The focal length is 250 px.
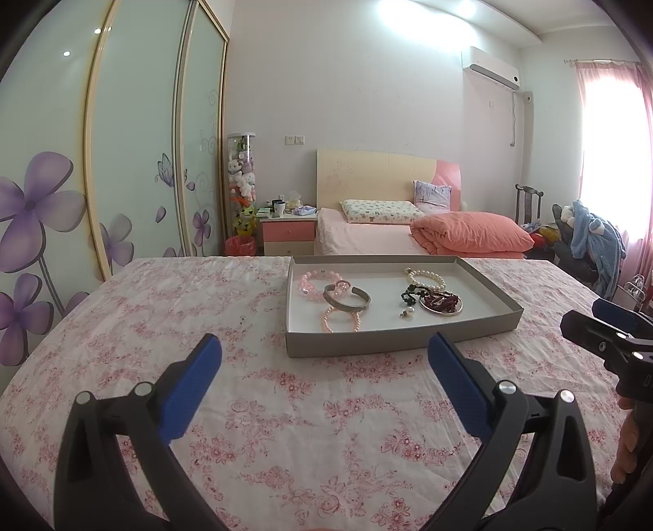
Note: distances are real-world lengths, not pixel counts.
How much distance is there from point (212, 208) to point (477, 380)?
2179 millimetres

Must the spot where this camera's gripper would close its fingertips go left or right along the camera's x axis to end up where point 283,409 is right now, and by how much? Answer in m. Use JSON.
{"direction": "left", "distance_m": 0.037}

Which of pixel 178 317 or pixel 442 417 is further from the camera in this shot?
pixel 178 317

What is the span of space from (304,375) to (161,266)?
0.414m

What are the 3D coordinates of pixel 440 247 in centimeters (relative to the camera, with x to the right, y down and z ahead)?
(64.5, -10.6, 129.5)

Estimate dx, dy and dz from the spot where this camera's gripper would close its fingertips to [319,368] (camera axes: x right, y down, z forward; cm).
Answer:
(-0.6, 7.0, 11.2)

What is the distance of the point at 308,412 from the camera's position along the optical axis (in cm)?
19.3

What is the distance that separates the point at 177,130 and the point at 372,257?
1.453 meters

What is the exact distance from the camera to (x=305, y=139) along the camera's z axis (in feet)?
6.798

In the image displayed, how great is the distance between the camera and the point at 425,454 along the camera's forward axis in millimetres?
147

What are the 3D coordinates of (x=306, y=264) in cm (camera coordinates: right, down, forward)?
(-3.2, -0.5, 43.3)

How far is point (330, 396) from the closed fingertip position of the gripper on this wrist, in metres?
0.117

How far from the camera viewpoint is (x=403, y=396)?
8.17 inches

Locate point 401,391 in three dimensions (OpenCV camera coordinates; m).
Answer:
(0.074, 0.120, 0.214)

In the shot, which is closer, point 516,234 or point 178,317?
point 178,317

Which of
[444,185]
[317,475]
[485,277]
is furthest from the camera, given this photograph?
[444,185]

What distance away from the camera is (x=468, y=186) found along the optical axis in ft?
7.744

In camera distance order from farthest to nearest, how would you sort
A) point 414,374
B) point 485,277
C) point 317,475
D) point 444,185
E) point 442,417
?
point 444,185 → point 485,277 → point 414,374 → point 442,417 → point 317,475

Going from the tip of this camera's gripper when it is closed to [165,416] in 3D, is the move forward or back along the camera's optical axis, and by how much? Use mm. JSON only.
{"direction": "back", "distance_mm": 76}

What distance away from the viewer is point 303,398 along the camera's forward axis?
20.7cm

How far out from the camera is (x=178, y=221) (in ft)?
4.532

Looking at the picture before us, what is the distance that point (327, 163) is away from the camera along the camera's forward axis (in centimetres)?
211.6

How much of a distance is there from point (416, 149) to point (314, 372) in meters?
2.490

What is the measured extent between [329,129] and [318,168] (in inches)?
15.76

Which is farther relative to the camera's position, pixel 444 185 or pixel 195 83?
pixel 444 185

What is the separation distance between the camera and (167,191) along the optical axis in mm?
1200

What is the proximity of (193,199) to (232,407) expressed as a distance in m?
1.684
